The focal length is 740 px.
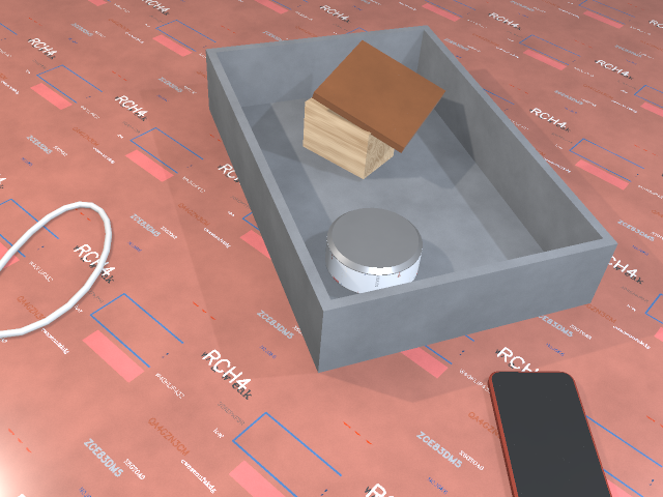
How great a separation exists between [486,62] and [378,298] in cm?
52.1

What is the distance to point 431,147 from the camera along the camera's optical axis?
32.04 inches

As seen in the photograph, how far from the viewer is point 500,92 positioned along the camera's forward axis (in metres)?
0.910

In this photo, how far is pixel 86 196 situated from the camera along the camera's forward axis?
724 millimetres

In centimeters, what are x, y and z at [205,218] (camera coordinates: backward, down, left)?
(-71.2, -2.8, 12.0)

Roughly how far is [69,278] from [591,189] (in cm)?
52.6

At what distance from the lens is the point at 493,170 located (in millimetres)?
766

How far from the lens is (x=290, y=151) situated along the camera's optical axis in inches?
31.16

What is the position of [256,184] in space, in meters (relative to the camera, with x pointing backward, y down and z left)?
(-0.678, -0.058, 0.068)

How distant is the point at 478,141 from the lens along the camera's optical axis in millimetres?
785

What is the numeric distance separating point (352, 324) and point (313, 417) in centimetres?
7.6

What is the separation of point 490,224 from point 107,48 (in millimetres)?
521

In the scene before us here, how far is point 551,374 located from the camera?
0.595 m

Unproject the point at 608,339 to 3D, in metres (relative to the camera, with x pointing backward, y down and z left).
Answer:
(-0.637, 0.078, -0.240)

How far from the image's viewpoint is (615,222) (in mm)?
749

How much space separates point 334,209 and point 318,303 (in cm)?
19.7

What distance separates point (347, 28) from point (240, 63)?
0.246 m

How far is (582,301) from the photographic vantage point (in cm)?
65.9
